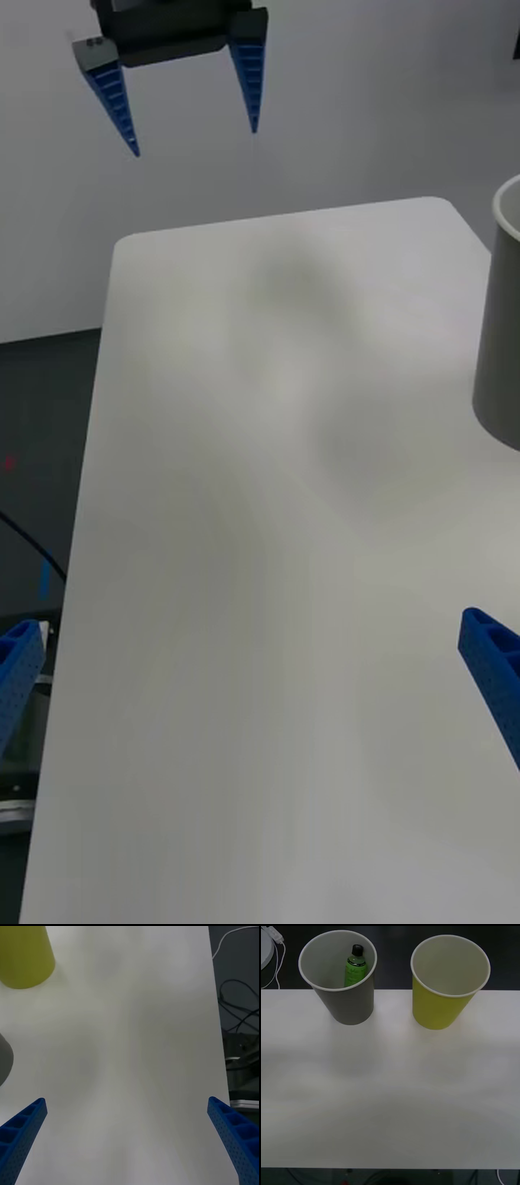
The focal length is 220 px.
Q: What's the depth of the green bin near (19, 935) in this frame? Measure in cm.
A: About 43.0 centimeters from the camera.
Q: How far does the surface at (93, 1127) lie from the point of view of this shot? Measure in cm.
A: 41.2 centimeters.
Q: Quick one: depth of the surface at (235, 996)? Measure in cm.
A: About 143.3 centimeters.
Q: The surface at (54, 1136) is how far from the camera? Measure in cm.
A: About 40.7 centimeters.
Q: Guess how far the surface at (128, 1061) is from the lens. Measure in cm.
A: It's 46.6 centimeters away.
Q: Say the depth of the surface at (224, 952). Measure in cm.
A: 161.0 centimeters or so.
